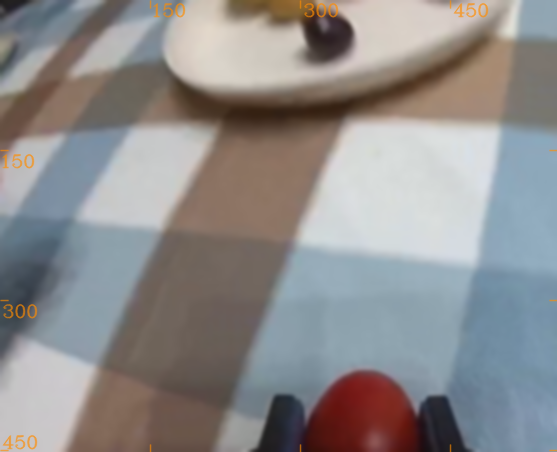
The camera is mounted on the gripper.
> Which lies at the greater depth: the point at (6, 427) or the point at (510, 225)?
the point at (6, 427)
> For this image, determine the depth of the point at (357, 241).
18.9 centimetres
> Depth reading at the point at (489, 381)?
13.9 centimetres
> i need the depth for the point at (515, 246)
16.2 centimetres
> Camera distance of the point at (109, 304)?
22.1 centimetres
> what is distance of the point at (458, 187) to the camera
18.6 centimetres
